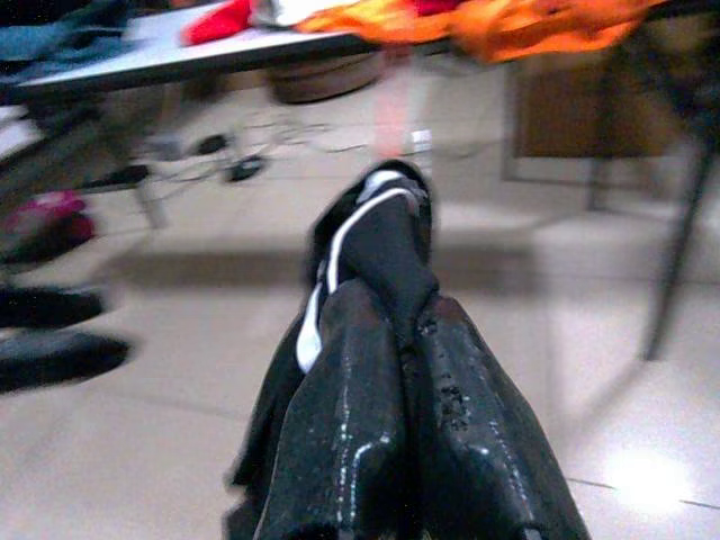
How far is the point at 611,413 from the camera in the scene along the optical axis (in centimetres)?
81.1

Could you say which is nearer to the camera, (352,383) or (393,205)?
(352,383)

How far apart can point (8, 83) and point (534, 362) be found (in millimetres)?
1149

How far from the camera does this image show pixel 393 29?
0.627 metres

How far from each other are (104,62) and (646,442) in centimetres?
121.8

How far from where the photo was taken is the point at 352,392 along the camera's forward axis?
60 millimetres

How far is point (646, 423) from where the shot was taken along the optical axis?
786 mm

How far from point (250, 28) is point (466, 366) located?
91.1cm

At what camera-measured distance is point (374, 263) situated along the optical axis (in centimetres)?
10.2

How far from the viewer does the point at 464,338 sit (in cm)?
7.1

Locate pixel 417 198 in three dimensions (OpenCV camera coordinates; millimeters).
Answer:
(17, -20, 136)

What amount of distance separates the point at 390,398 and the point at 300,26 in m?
0.774

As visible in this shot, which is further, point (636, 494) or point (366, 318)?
point (636, 494)

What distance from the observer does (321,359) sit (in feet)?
0.227

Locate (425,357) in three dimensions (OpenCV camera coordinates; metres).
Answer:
(0.010, 0.014, 0.068)

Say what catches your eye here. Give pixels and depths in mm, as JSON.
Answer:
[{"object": "cloth", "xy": [376, 242], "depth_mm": 108}]

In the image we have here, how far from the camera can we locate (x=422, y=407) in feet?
0.205

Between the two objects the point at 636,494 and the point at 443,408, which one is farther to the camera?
the point at 636,494
